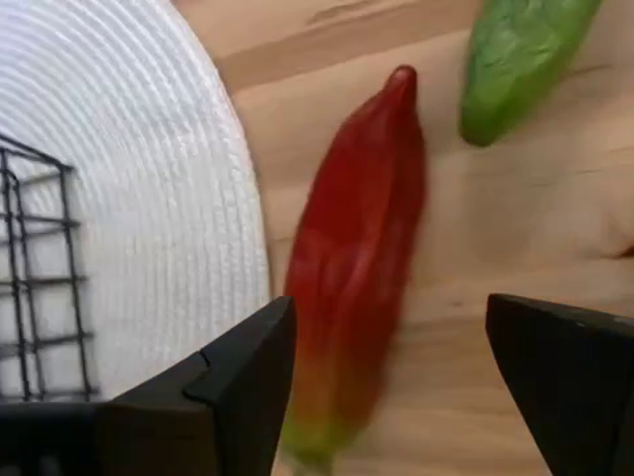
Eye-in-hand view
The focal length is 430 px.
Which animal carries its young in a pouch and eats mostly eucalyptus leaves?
The koala
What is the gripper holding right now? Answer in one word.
Nothing
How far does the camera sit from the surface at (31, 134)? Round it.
9 inches
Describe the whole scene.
A red pepper that fades to yellow-green at one end lies on a light wooden surface, with part of a green pepper near the top right. On the left are a white, round, ridged mat and part of a black wire grid. Two dark gripper jaws reach in from the bottom of the view.
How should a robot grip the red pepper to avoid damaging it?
Gently, across its middle
